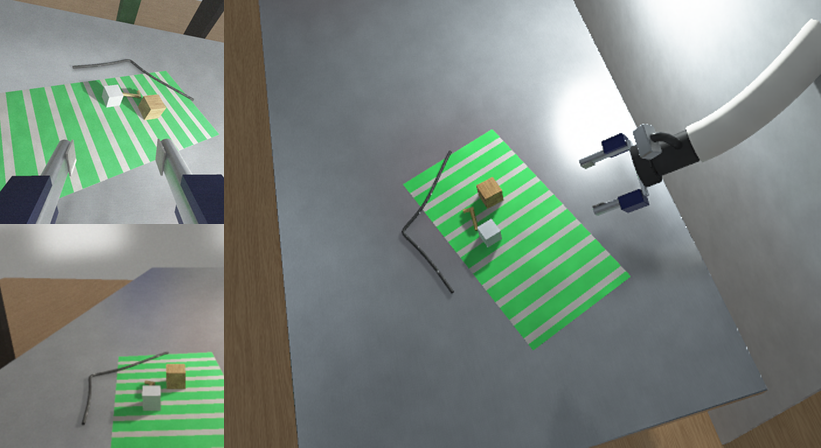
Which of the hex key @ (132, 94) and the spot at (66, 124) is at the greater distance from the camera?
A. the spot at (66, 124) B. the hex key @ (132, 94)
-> B
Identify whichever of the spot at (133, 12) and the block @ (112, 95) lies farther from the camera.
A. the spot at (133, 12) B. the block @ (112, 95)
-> A
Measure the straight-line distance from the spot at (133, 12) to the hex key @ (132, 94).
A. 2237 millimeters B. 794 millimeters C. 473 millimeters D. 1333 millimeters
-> A
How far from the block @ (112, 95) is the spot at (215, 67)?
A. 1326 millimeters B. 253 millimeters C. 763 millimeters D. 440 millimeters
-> D
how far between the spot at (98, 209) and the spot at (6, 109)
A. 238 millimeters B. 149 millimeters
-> A
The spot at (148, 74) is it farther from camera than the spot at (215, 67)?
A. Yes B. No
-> B
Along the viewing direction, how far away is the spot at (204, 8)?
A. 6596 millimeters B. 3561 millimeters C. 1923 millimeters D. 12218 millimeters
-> C
